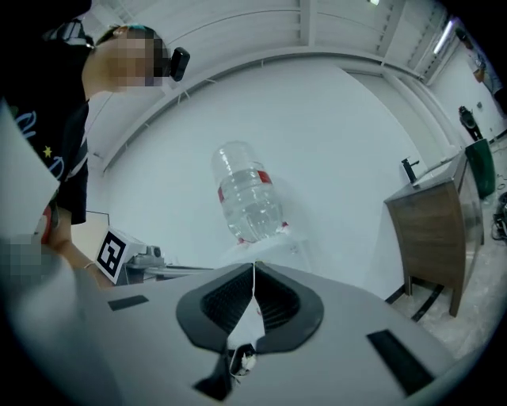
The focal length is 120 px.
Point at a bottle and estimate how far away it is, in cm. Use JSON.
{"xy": [249, 199], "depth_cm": 43.0}
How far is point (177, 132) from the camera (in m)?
1.00
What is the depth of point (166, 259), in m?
0.70
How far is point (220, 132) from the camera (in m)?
0.88
